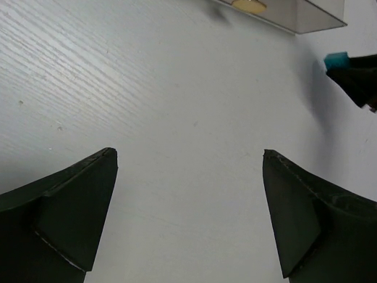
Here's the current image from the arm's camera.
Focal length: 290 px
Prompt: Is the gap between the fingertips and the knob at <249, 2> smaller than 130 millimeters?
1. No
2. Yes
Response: 1

